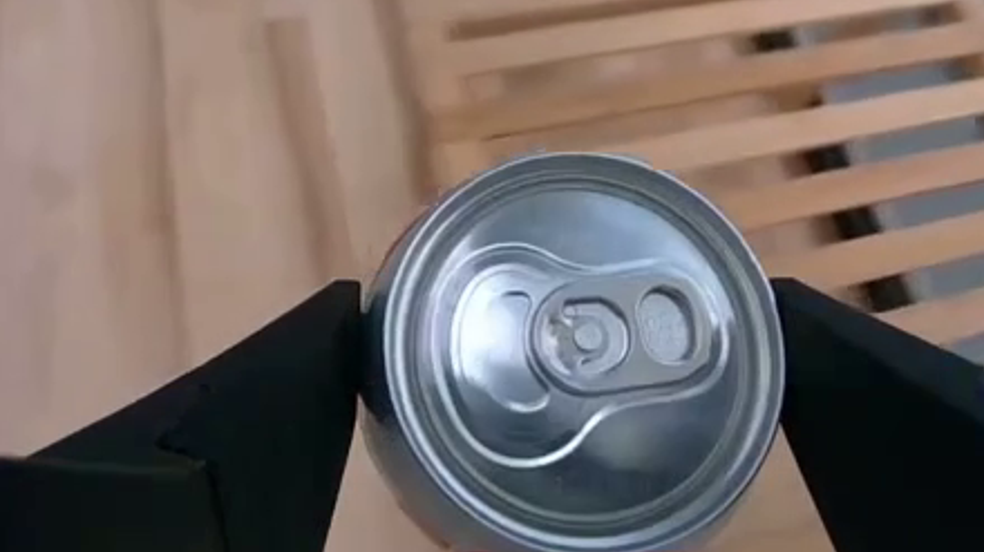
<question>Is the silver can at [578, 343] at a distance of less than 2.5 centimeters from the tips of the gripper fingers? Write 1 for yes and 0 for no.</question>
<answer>1</answer>
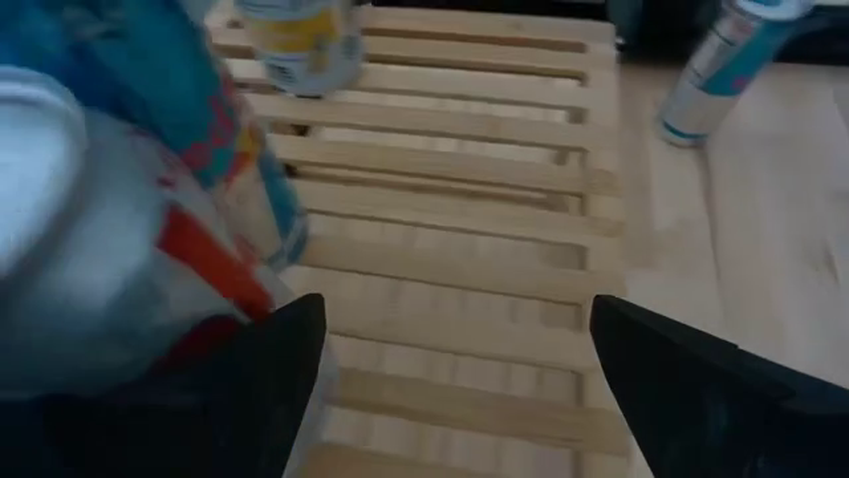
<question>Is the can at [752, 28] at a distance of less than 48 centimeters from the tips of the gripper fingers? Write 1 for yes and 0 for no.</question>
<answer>1</answer>
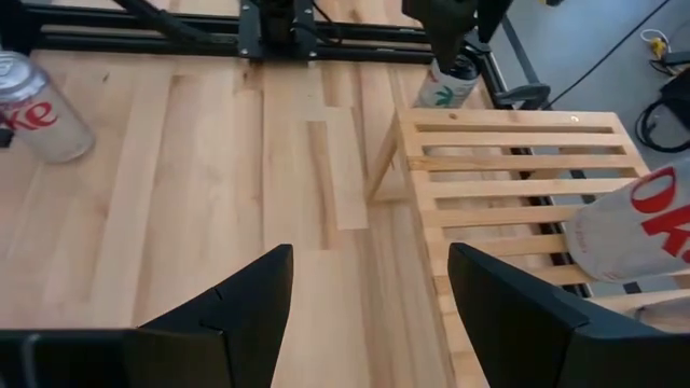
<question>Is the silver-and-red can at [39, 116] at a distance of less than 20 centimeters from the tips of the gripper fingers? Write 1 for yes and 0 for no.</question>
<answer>0</answer>
